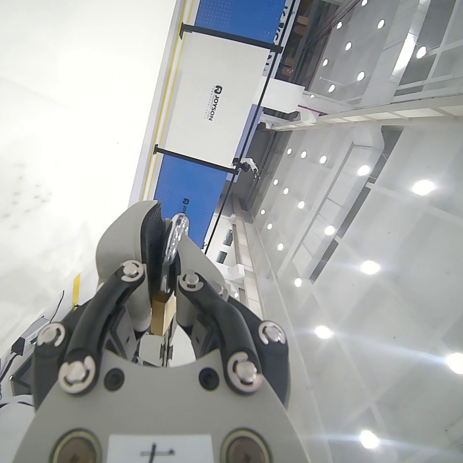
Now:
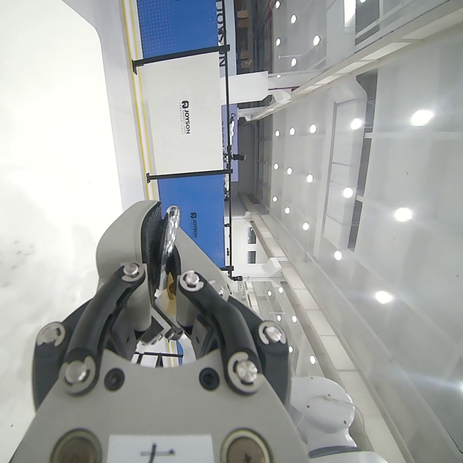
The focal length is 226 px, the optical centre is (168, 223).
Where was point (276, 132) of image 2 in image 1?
[288, 149]
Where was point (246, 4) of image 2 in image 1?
[309, 12]
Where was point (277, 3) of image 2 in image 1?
[339, 24]
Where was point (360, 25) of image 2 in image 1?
[406, 79]
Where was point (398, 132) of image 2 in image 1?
[397, 193]
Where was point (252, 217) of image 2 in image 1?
[235, 221]
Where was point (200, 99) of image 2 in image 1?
[234, 91]
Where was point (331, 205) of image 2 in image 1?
[310, 235]
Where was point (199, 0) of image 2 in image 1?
out of view
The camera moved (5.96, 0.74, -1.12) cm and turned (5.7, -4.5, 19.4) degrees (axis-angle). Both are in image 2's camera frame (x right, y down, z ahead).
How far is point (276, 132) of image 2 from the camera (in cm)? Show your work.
Match in image 1: (288, 149)
Lens distortion: small
Corrected for the turn = (288, 149) rotated by (-5.7, 4.5, -19.4) degrees = (278, 132)
Parallax in x = 278 - 276 = 2 px, too small to triangulate
Depth ~ 697.5 cm
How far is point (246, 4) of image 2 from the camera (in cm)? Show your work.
Match in image 1: (309, 12)
Lens distortion: too large to triangulate
Depth ~ 565.6 cm
